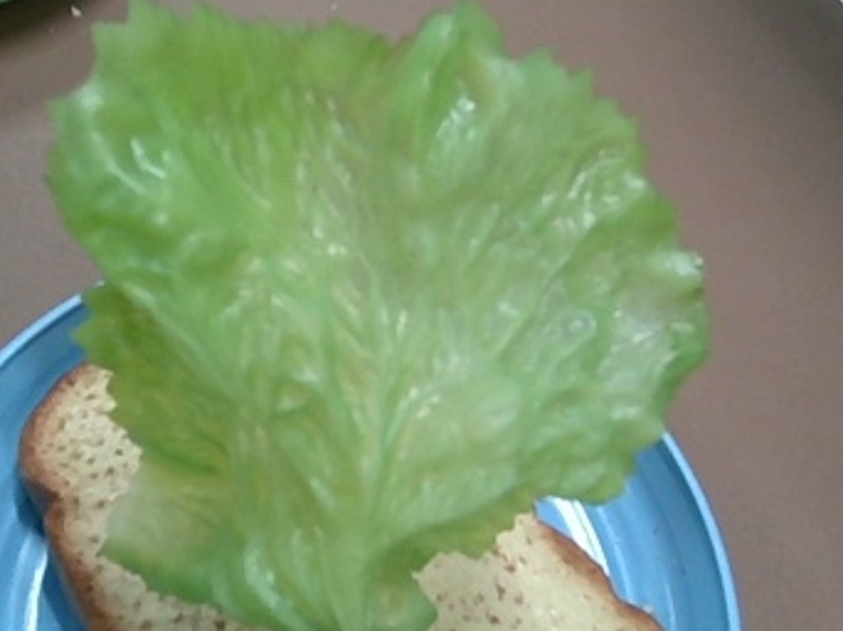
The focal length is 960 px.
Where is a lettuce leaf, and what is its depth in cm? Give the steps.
Pixel: (370, 324)
Edge pixels: (50, 159), (634, 462)
Size in the image = sqrt((634 - 50)**2 + (462 - 159)**2) = 658 px
True size ~ 10.2 cm
Depth = focal length * true size / size in the image = 960 * 10.2 / 658 = 14.9 cm
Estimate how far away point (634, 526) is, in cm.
24.9
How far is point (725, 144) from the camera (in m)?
0.378
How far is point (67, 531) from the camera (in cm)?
21.1
